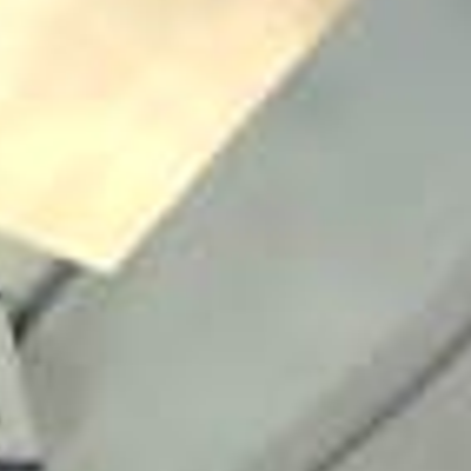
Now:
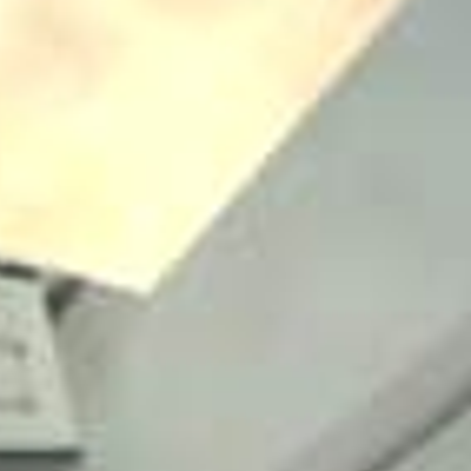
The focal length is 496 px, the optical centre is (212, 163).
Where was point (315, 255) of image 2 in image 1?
[266, 267]
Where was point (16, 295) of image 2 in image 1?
out of view
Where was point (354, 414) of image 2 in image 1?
[304, 415]
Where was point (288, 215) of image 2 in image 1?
[242, 231]
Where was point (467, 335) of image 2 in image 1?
[407, 335]
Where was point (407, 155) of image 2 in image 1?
[351, 173]
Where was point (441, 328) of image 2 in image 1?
[382, 330]
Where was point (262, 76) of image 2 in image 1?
[203, 75]
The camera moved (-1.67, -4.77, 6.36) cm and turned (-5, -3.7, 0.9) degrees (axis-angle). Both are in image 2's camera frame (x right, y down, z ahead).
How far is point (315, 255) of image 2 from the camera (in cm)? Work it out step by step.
In image 1: (266, 267)
Lens distortion: small
Without the rotation = (266, 267) rotated by (5, 3.7, -0.9) degrees = (299, 222)
Disparity in y = 222 - 255 = -33 px
Pixels from centre = 222 - 163 = 59 px
Depth = (focal length * move down - pixels from centre * move ahead) / disparity = (496 * (-4.77) - 59 * 6.36) / (-33) = (-2365.92 - 375.24) / (-33) = -2741.16 / (-33) = 83.1 cm
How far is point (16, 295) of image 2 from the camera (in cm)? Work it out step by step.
In image 1: out of view, so can't triangulate
Estimated depth ≈ 117.8 cm
